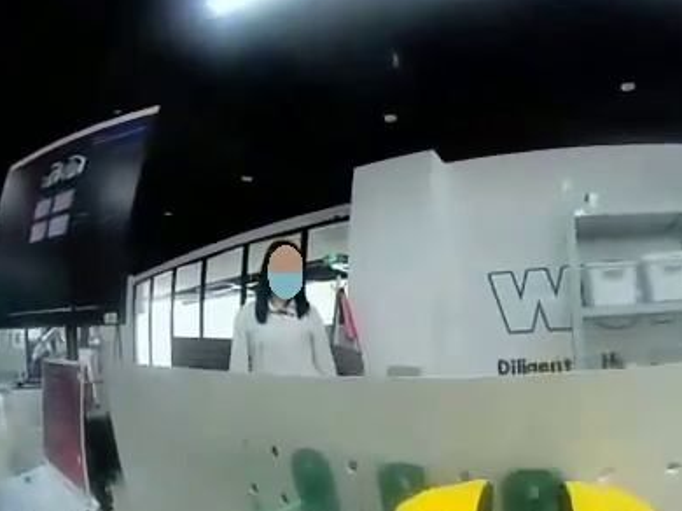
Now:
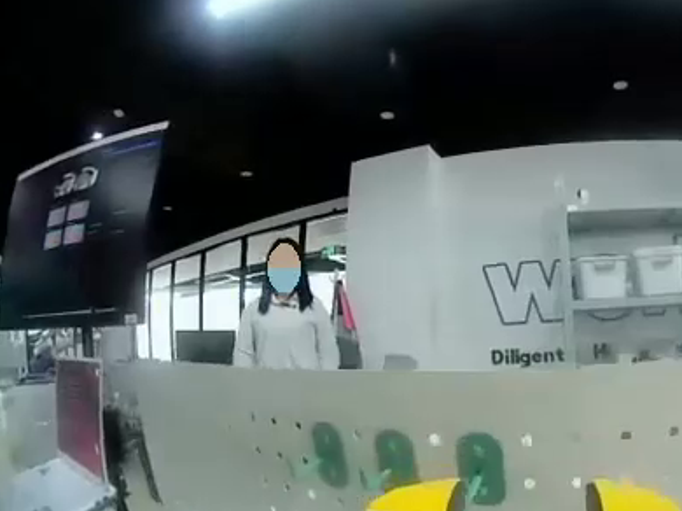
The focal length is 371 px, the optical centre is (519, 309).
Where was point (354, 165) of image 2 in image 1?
[356, 171]
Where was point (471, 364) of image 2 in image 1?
[477, 373]
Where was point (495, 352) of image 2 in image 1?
[501, 362]
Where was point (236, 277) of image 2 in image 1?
[238, 285]
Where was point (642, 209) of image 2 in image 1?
[651, 213]
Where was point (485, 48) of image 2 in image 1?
[490, 49]
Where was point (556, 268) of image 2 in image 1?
[564, 275]
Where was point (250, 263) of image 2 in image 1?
[252, 271]
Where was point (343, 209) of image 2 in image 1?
[345, 216]
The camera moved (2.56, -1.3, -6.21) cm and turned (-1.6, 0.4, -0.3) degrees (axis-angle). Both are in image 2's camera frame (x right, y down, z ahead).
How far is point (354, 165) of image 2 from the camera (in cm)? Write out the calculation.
In image 1: (356, 171)
Lens distortion: too large to triangulate
Depth by eye ≈ 273.5 cm
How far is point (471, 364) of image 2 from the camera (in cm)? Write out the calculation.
In image 1: (477, 373)
Lens distortion: small
With the camera's turn undone = (477, 373) rotated by (1.6, -0.4, 0.3) degrees = (474, 362)
Disparity in x = 474 − 471 = 3 px, too small to triangulate
Depth by eye ≈ 268.2 cm
